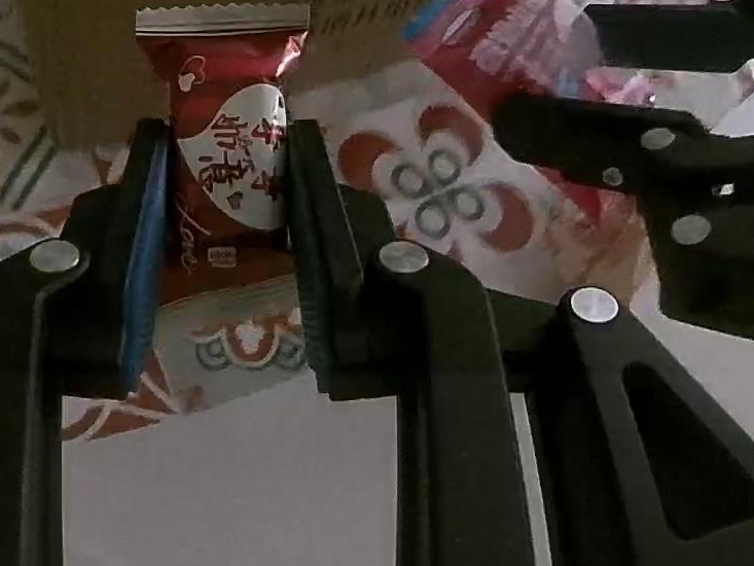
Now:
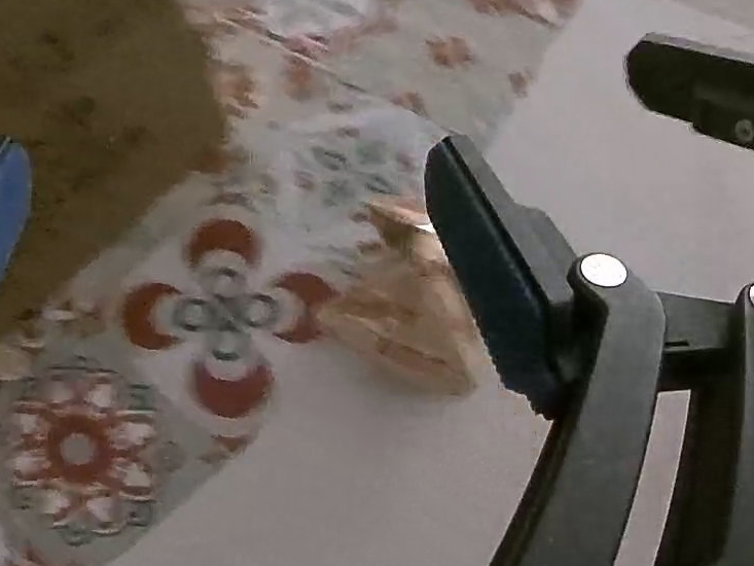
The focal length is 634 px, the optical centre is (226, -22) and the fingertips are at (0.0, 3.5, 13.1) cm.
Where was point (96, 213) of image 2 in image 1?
[351, 48]
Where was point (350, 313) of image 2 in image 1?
[577, 236]
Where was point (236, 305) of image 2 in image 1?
[448, 189]
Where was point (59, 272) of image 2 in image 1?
[304, 81]
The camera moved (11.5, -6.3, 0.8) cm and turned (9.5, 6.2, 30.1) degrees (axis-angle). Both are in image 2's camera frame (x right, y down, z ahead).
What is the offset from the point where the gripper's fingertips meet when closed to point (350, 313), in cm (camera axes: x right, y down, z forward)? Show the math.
In image 1: (577, 236)
Lens distortion: too large to triangulate
Depth by eye ≈ 20.7 cm
Right of the camera ≈ 4.5 cm
Down from the camera ≈ 12.3 cm
Offset = (right, down, depth) − fingertips = (4.5, 12.3, 20.7) − (0.0, 3.5, 13.1) = (4.5, 8.8, 7.6) cm
Would the fingertips close on that exact spot? no
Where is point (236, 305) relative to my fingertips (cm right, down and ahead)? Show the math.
In image 1: (448, 189)
Lens distortion: too large to triangulate
Depth by eye ≈ 25.1 cm
Right of the camera ≈ 0.4 cm
Down from the camera ≈ 14.3 cm
Offset = (right, down, depth) − fingertips = (0.4, 14.3, 25.1) − (0.0, 3.5, 13.1) = (0.4, 10.8, 12.0) cm
Would the fingertips close on that exact spot? no
